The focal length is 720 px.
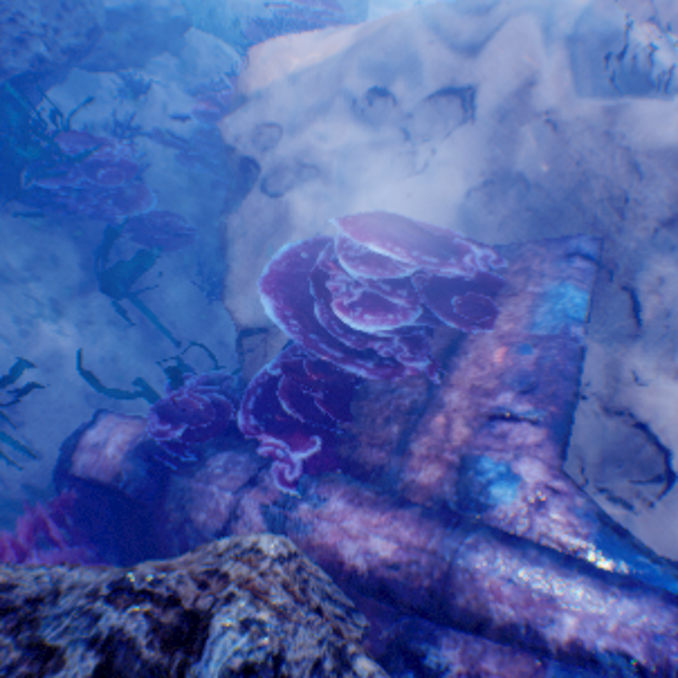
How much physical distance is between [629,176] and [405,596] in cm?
393

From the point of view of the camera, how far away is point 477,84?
6.91 meters

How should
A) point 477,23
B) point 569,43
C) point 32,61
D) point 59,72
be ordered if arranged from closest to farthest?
1. point 569,43
2. point 477,23
3. point 32,61
4. point 59,72

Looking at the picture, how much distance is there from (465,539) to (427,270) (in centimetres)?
195

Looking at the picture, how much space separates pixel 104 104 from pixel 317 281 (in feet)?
21.8

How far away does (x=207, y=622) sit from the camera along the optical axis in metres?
2.23

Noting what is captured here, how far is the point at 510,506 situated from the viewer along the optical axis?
3.84 m

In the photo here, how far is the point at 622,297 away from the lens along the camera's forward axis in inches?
230

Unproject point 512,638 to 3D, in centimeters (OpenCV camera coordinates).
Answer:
(80, 139, 339)

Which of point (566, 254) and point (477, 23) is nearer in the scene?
point (566, 254)

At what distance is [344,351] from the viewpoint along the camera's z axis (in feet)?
16.2

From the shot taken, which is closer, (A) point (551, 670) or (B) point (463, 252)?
(A) point (551, 670)

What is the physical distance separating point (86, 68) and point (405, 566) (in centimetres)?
887

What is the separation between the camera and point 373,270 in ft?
15.9

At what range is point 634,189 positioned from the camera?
19.1 feet

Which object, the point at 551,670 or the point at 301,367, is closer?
the point at 551,670

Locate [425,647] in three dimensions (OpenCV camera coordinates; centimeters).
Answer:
(42, 152, 359)

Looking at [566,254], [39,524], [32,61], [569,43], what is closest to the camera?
[566,254]

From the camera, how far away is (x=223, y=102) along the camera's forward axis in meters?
9.67

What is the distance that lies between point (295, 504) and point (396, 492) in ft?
2.15

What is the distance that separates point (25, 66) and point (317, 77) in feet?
10.8

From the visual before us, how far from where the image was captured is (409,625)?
3709 millimetres

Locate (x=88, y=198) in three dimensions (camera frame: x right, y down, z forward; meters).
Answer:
(-3.01, -1.69, 8.45)
